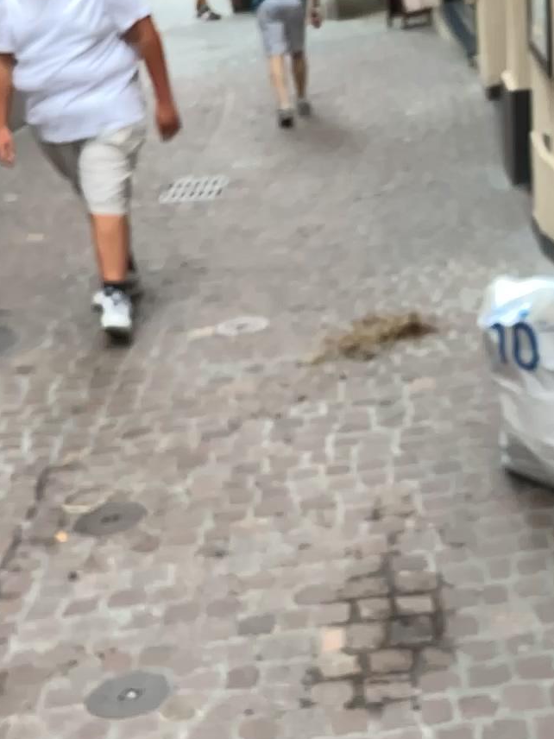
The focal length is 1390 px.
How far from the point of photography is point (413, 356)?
4757 mm

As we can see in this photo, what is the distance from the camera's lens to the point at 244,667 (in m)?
3.03

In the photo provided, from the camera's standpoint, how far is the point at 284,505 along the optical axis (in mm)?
3787

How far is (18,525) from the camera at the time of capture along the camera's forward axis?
3.93 metres

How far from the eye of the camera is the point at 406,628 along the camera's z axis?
10.1 ft

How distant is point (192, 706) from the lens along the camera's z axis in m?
2.91

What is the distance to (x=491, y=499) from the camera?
3.60 meters

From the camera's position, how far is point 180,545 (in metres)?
3.66
